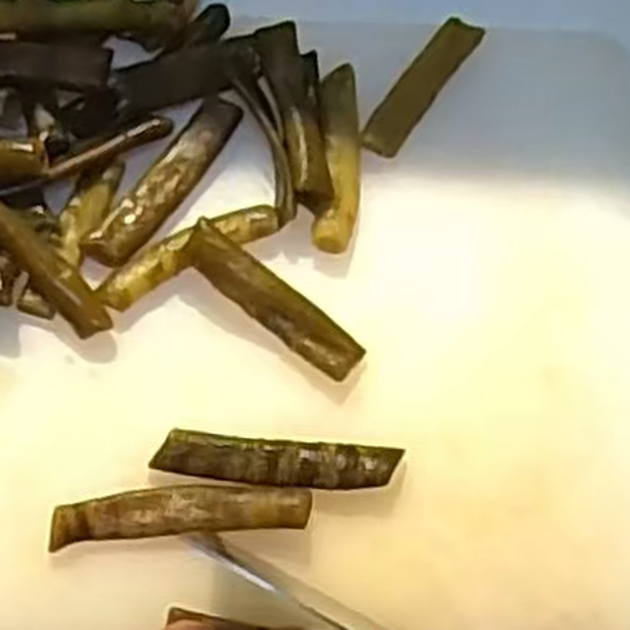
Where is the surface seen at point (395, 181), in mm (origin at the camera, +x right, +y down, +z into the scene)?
(35, -58, 455)

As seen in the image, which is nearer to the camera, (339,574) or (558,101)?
(339,574)

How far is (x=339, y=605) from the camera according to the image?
1.264 ft

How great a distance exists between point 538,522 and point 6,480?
208 mm

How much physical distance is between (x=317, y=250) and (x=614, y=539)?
0.167 metres

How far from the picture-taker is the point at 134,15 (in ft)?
1.485

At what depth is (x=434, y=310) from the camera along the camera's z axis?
43.6 cm

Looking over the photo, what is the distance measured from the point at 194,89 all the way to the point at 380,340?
0.445 ft

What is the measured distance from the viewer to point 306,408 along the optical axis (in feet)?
1.347

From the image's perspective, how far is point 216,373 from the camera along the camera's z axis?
16.24 inches

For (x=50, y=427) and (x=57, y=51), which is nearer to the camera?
(x=50, y=427)

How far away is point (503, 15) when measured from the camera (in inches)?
20.17

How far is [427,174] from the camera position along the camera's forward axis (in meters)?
0.458

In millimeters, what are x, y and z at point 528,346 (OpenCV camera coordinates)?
(90, 13, 434)

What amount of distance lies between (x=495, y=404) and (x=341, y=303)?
75 millimetres

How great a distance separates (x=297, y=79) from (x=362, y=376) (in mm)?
134

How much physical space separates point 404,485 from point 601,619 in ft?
0.298

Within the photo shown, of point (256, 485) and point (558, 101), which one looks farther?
point (558, 101)

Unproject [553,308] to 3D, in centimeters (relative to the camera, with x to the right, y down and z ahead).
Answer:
(10.1, -0.2, 44.0)

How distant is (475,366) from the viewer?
42.8 cm

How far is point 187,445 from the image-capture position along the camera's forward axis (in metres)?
0.387
